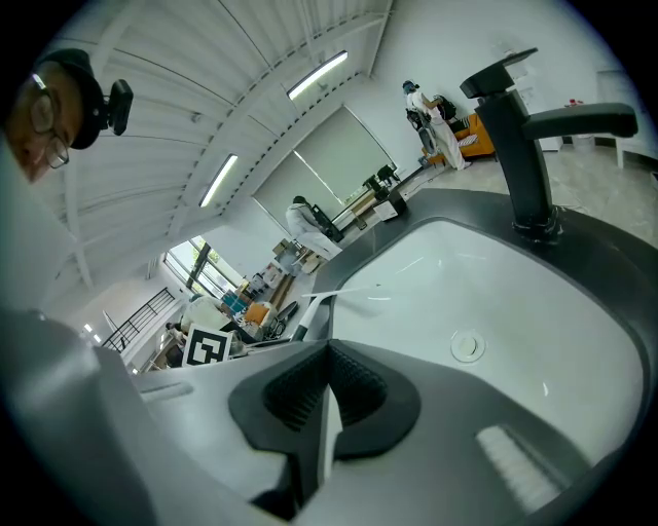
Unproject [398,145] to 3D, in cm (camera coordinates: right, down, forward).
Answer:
(181.1, -299.3, 323.5)

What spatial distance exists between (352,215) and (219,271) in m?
5.069

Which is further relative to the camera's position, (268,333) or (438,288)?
(268,333)

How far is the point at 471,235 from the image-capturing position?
0.650 feet

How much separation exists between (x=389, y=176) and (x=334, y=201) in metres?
1.593

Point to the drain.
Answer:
[469, 345]

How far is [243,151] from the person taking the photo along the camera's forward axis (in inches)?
103.15

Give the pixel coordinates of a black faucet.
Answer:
(523, 145)

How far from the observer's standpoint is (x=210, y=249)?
4712mm

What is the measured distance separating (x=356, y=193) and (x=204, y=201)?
11.773 ft

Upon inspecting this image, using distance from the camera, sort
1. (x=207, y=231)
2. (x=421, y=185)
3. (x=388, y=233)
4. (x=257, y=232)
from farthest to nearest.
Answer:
(x=257, y=232), (x=207, y=231), (x=421, y=185), (x=388, y=233)

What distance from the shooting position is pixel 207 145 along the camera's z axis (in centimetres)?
171.0

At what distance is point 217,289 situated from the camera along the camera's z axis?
208.74 inches

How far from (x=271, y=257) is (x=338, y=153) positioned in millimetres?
3596

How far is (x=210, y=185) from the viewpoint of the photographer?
219.9 cm

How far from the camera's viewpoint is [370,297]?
324mm

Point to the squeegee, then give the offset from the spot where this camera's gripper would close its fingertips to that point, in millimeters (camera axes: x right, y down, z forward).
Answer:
(331, 298), offset (16, 34, 251)

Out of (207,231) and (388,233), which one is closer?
(388,233)

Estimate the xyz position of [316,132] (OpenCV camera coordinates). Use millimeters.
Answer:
(-305, -3364, 3326)

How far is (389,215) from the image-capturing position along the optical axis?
429mm
